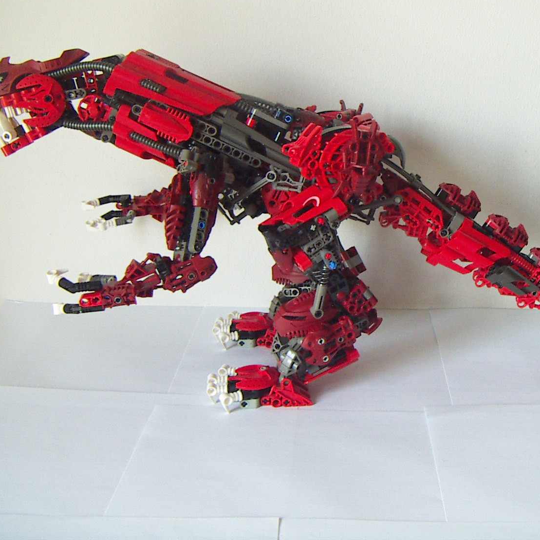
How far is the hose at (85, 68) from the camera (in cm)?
65.5
